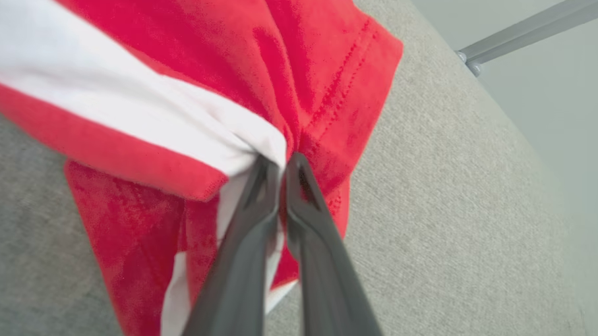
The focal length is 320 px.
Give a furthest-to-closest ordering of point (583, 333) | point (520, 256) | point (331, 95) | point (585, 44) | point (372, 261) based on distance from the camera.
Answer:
point (585, 44), point (583, 333), point (520, 256), point (372, 261), point (331, 95)

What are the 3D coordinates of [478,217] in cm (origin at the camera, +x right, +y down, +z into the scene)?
(11.7, 3.3, 22.3)

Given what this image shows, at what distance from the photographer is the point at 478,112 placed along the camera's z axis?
0.264 meters

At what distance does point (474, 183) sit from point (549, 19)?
0.483 meters

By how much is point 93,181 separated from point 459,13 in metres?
0.633

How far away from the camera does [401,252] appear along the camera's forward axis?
0.169m

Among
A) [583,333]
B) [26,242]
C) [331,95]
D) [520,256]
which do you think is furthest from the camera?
[583,333]

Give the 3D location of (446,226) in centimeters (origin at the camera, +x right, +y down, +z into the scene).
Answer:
(8.5, 3.4, 19.7)

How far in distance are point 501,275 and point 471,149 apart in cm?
8.7

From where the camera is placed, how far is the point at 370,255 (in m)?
0.155

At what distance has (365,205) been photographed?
159mm

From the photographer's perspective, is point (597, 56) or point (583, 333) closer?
point (583, 333)

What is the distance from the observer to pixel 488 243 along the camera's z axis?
22.5cm

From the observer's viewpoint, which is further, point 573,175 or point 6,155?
point 573,175

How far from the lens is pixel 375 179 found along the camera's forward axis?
166 mm

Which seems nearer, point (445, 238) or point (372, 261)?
point (372, 261)

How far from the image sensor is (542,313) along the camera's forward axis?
25.8 cm

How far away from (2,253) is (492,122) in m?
0.316

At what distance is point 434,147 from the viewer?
20.7 centimetres

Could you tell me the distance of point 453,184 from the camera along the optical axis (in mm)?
212

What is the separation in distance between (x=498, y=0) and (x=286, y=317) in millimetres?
605

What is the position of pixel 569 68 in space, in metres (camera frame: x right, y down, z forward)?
(0.487, -0.180, 0.596)
